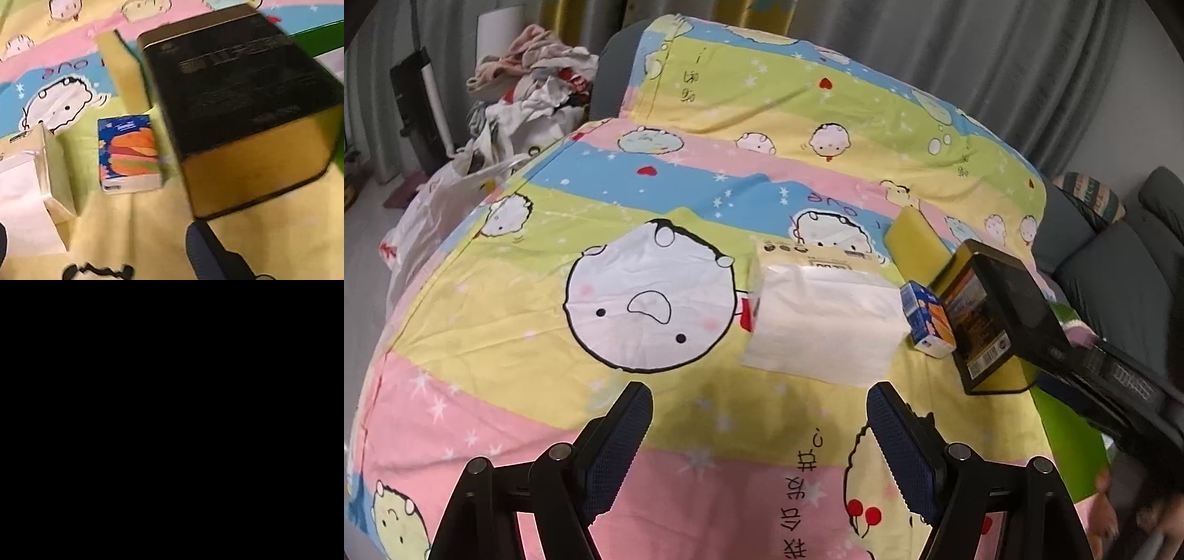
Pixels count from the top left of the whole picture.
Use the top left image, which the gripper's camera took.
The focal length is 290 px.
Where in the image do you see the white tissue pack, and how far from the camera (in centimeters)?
(9,198), 20.1 centimeters

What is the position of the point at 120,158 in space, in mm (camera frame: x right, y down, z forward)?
(-42, 15, 234)

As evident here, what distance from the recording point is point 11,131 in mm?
332

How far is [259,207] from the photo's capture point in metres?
0.220

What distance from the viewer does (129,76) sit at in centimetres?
27.7

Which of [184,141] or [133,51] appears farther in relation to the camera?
[133,51]

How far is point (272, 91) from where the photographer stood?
0.557ft

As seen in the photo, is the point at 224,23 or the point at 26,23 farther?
the point at 26,23

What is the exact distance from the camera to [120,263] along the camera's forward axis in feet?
0.680

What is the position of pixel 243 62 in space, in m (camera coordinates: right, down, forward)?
(0.051, -0.052, 0.190)

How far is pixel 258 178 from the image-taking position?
0.633ft

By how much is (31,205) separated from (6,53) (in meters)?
0.431

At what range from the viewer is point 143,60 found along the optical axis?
228mm

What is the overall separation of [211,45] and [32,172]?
0.564ft

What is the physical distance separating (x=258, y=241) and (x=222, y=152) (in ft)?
0.299

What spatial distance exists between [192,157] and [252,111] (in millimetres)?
45

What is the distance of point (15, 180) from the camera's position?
0.682ft

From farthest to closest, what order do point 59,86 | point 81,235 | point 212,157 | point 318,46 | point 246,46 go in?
point 59,86 > point 318,46 > point 81,235 > point 246,46 > point 212,157
